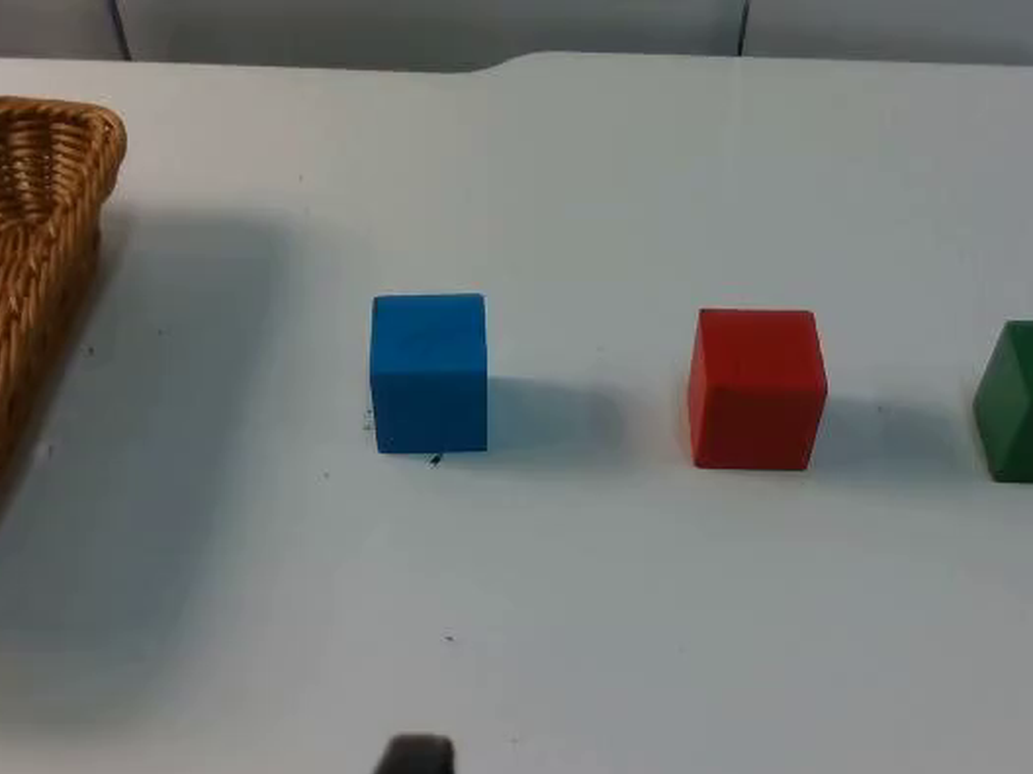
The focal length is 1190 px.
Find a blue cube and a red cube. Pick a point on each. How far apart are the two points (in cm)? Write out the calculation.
Blue cube: at (427, 370), depth: about 48.7 cm
Red cube: at (758, 372), depth: about 48.8 cm
Offset in the image plane: about 13.5 cm
Depth offset = 48.8 - 48.7 = 0.1 cm
Straight-line distance = sqrt(offset in the image plane^2 + depth offset^2) = sqrt(13.5^2 + 0.1^2) = 13.5 cm
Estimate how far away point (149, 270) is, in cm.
60.8
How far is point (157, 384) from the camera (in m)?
0.55
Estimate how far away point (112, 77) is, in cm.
72.7
